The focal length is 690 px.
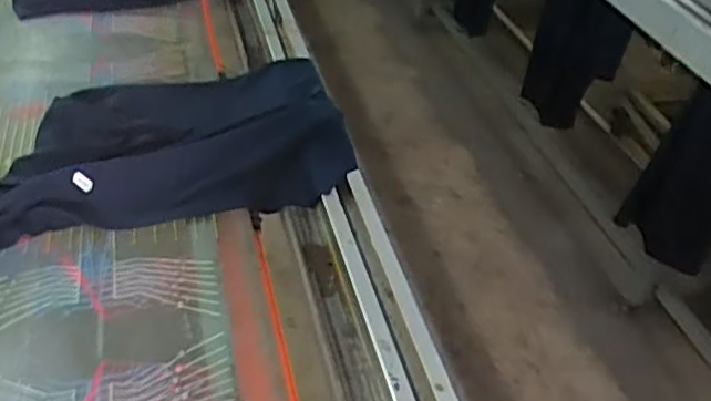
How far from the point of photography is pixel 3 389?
1.721 ft

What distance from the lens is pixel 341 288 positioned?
638 millimetres

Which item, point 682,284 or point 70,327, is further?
point 682,284

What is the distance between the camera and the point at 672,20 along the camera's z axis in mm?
1136

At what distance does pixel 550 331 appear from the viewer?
63.39 inches

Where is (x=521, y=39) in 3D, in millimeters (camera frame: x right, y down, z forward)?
(491, -480, 2066)

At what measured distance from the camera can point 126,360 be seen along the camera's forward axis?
0.56m

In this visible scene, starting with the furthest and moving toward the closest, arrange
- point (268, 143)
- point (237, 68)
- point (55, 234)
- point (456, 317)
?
point (456, 317)
point (237, 68)
point (268, 143)
point (55, 234)

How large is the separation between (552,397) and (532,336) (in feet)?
0.48

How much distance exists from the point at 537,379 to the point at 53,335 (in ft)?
3.87

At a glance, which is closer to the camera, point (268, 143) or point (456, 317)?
point (268, 143)

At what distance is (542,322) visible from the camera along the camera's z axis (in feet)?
5.32

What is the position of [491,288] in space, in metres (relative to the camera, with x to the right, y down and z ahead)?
(0.326, 0.212, 1.699)

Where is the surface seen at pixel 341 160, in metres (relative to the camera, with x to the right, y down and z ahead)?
(-0.015, -0.044, 0.743)

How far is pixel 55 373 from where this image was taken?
0.54 metres

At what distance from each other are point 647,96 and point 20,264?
1.64 metres

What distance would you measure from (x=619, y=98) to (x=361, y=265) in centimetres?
132.4

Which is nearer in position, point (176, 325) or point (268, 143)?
point (176, 325)

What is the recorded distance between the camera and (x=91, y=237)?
0.64 m

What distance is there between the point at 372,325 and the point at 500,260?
1.24m

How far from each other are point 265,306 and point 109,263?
152 mm

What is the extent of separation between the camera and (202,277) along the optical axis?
0.64 meters

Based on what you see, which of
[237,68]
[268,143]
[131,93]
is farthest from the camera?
[237,68]
